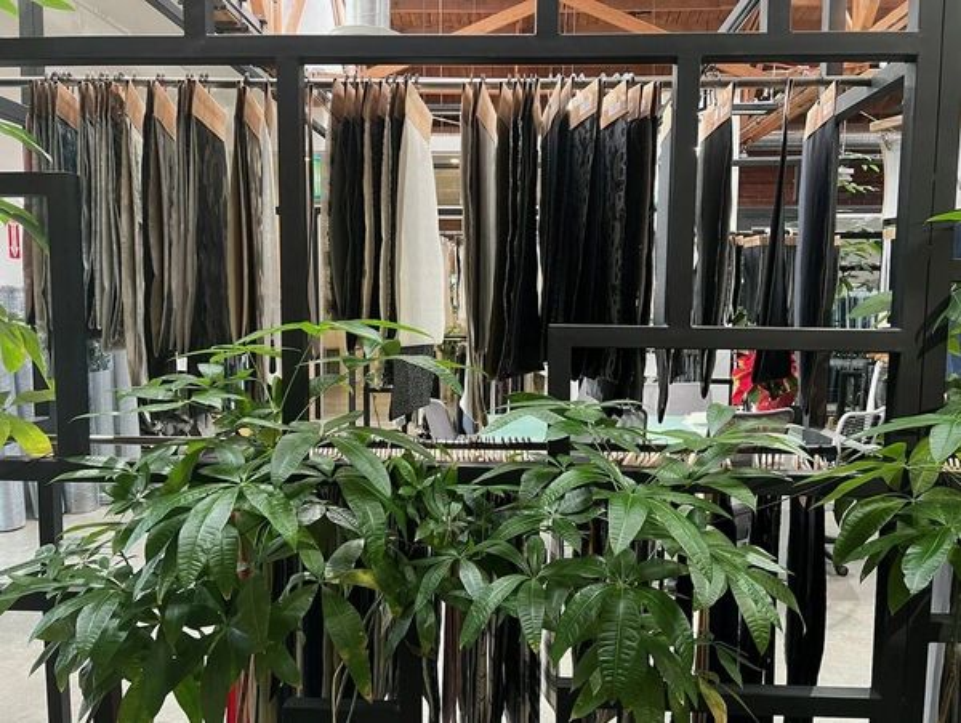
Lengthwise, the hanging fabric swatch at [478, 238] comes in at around 2.5 ft.
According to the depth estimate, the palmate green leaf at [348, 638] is 5.0 ft from the camera.
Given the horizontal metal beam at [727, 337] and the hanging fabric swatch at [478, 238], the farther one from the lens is the hanging fabric swatch.
